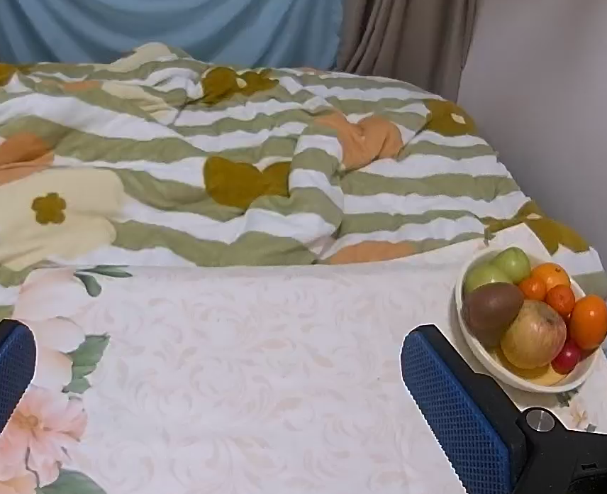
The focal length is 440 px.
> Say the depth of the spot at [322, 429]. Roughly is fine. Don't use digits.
fourteen inches
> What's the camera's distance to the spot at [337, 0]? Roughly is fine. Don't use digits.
fifty-five inches
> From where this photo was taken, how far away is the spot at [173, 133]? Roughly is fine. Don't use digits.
thirty-five inches
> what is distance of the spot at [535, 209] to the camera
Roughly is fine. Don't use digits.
thirty-four inches
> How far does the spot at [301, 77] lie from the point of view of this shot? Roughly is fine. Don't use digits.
fifty inches
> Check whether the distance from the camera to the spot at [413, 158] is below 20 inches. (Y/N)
N
